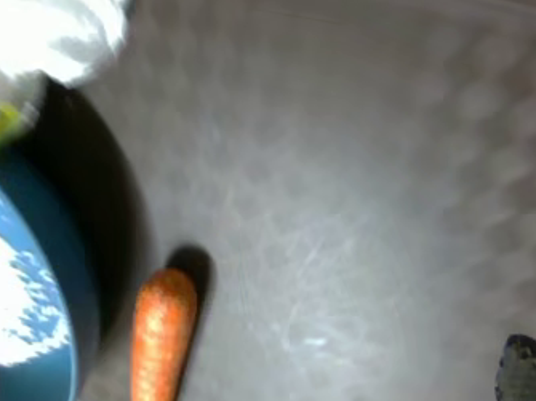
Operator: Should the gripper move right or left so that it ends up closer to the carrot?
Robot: left
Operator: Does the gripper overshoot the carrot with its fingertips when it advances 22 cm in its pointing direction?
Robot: Yes.
